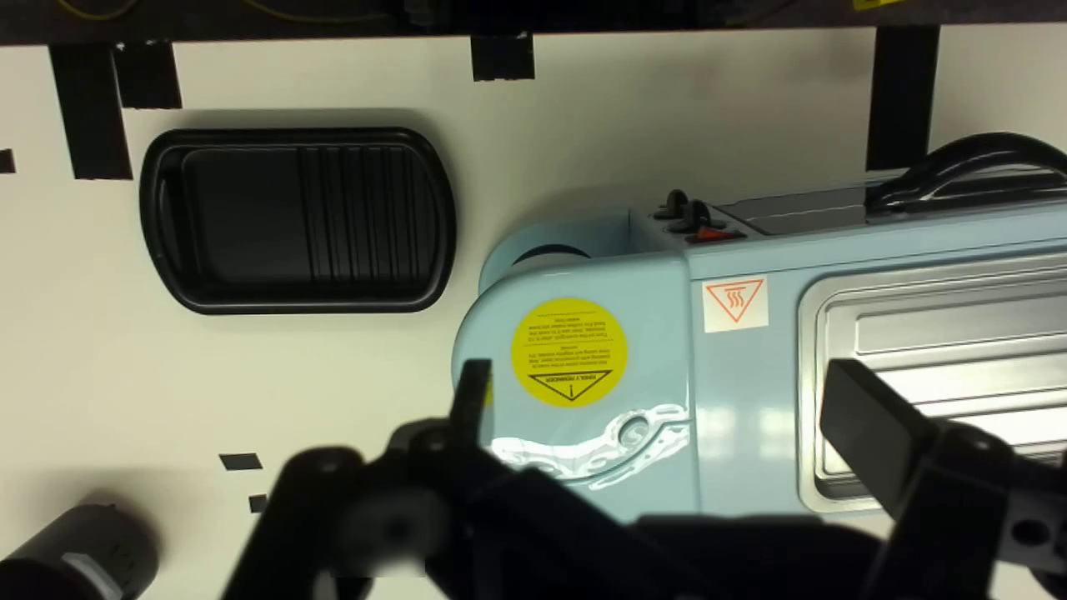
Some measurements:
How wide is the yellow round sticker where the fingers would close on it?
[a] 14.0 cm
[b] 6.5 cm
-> [b]
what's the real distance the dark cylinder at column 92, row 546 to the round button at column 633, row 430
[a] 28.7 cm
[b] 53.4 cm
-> [b]
